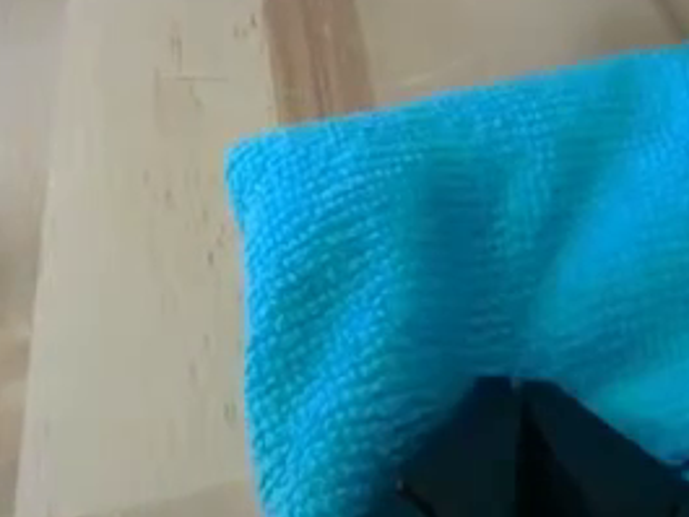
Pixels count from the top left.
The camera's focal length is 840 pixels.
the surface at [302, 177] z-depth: 11.4 cm
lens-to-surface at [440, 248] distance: 10.8 cm
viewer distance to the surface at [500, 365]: 10.3 cm
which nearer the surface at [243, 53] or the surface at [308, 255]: The surface at [308, 255]
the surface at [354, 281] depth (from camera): 10.6 cm
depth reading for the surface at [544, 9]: 14.8 cm
